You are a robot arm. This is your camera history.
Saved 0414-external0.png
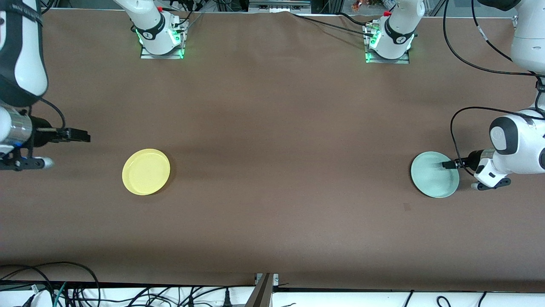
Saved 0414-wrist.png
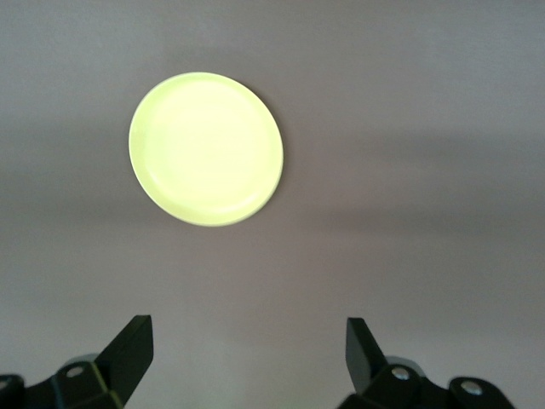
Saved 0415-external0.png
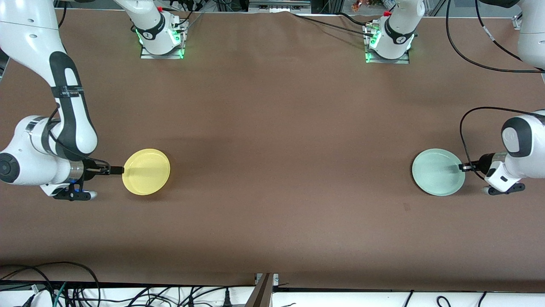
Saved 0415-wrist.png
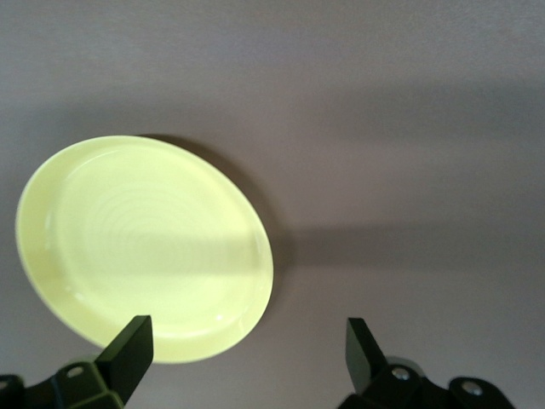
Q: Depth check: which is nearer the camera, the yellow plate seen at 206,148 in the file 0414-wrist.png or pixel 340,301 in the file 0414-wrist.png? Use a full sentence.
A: Checking the yellow plate seen at 206,148 in the file 0414-wrist.png against pixel 340,301 in the file 0414-wrist.png, the one with less depth is the yellow plate seen at 206,148 in the file 0414-wrist.png.
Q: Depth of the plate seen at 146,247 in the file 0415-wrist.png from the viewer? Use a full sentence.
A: The distance between the lens and the plate seen at 146,247 in the file 0415-wrist.png is 9.6 inches.
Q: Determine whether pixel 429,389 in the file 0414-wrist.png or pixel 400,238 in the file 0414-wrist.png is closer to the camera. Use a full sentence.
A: In the depth comparison of pixel 429,389 in the file 0414-wrist.png and pixel 400,238 in the file 0414-wrist.png, the closer one is pixel 429,389 in the file 0414-wrist.png.
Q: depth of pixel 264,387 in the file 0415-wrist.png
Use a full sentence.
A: Relative to the camera, pixel 264,387 in the file 0415-wrist.png sits at a depth of 11.5 inches.
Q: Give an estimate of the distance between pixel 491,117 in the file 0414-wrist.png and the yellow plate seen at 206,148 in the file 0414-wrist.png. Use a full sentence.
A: A string stretched from pixel 491,117 in the file 0414-wrist.png to the yellow plate seen at 206,148 in the file 0414-wrist.png would measure 13.3 inches.
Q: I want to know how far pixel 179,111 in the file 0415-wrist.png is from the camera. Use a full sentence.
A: The estimated depth of pixel 179,111 in the file 0415-wrist.png from the camera is 8.1 inches.
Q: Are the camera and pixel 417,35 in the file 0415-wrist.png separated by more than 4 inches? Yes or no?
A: Yes
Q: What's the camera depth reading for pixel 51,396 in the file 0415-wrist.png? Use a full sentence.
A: The camera sees pixel 51,396 in the file 0415-wrist.png at a depth of 3.8 inches.
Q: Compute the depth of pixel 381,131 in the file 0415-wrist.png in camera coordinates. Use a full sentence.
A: The camera's distance to pixel 381,131 in the file 0415-wrist.png comes out to 7.9 inches.
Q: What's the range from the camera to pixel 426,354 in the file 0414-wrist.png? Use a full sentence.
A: Pixel 426,354 in the file 0414-wrist.png lies at roughly 20.0 inches from the camera.
